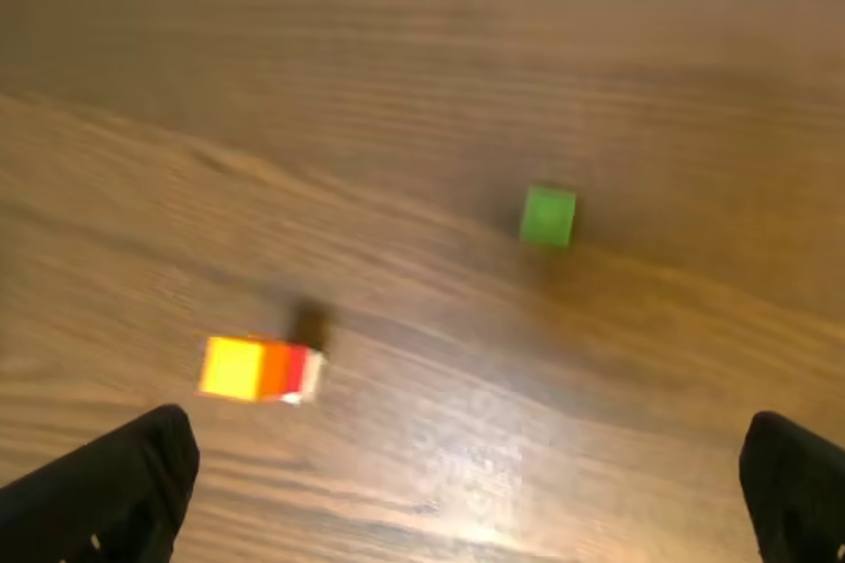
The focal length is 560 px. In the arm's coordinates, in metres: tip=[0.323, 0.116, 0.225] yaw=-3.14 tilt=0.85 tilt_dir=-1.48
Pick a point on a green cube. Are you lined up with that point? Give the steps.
Green cube: at (548, 216)
Spot straight below the gripper: (542, 414)
Error right in the image ≈ 0.006 m
Error up in the image ≈ 0.115 m
Image right, in the arm's axes = (cos(yaw), sin(yaw)) = (cos(-3.14), sin(-3.14)) = (-1.000, -0.002)
Image up, in the arm's axes = (-sin(yaw), cos(yaw)) = (0.002, -1.000)
Move = error right × image right + error up × image up = 0.006 × (-1.000, -0.002) + 0.115 × (0.002, -1.000) = (-0.006, -0.115) m
Goal = tip + move = (0.323, 0.116) + (-0.006, -0.115) = (0.317, 0.001) m
Length of the move = √((-0.006)² + (-0.115)²) = 0.115 m
Lined up (within 0.02 m)? 0.115 ≥ 0.02, so no
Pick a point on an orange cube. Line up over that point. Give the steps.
Orange cube: at (259, 370)
Spot straight below the gripper: (542, 414)
Error right in the image ≈ -0.135 m
Error up in the image ≈ 0.020 m
Image right, in the arm's axes = (cos(yaw), sin(yaw)) = (cos(-3.14), sin(-3.14)) = (-1.000, -0.002)
Image up, in the arm's axes = (-sin(yaw), cos(yaw)) = (0.002, -1.000)
Move = error right × image right + error up × image up = -0.135 × (-1.000, -0.002) + 0.020 × (0.002, -1.000) = (0.135, -0.020) m
Goal = tip + move = (0.323, 0.116) + (0.135, -0.020) = (0.458, 0.096) m
Length of the move = √(0.135² + (-0.020)²) = 0.136 m
Lined up already (within 0.02 m)? 0.136 ≥ 0.02, so no
